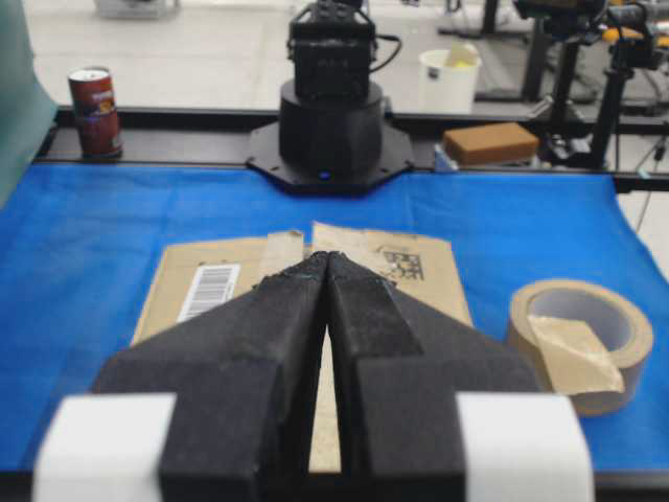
Of the box @ <245, 274> and the brown block @ <492, 144>, the lower depth value goes to the box.
Looking at pixel <162, 410> and the red can @ <93, 110>, what sits nearer the lens is pixel <162, 410>.
distance from the box @ <245, 274> to the red can @ <93, 110> is roughly 52.4 cm
